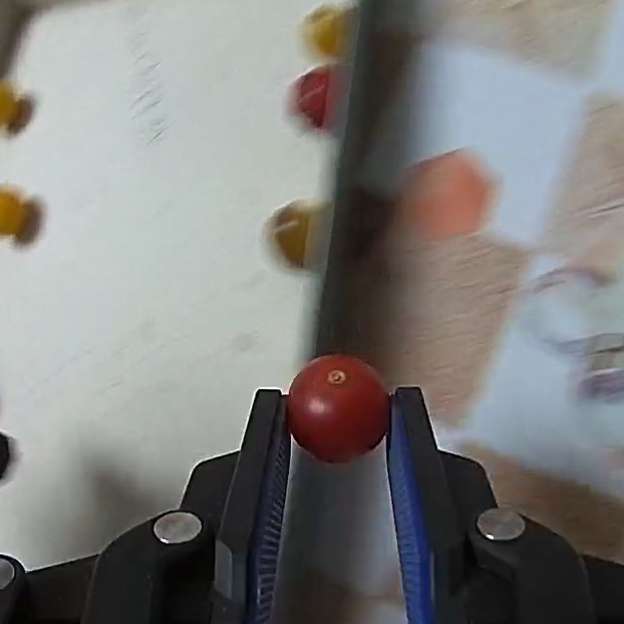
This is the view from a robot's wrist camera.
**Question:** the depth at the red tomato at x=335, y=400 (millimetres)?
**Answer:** The camera is separated from the red tomato at x=335, y=400 by 104 mm.

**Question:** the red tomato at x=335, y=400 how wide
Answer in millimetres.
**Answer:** The estimated width of the red tomato at x=335, y=400 is 18 mm.

